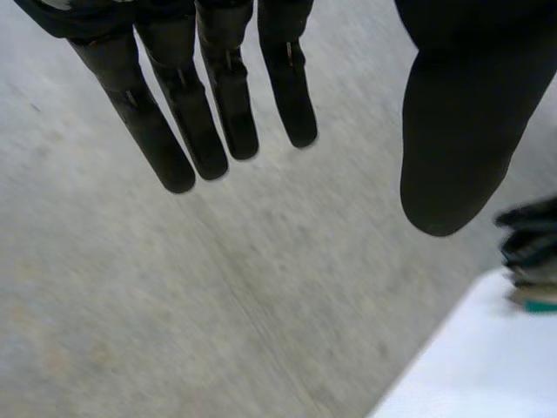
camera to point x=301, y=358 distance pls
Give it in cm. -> 64.8
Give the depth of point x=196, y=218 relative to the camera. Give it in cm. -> 58.7
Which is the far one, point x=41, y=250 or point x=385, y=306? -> point x=385, y=306
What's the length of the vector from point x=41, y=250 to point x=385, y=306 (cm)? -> 64.2
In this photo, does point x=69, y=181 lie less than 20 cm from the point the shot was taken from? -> no
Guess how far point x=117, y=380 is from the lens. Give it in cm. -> 52.8
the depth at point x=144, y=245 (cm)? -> 55.5
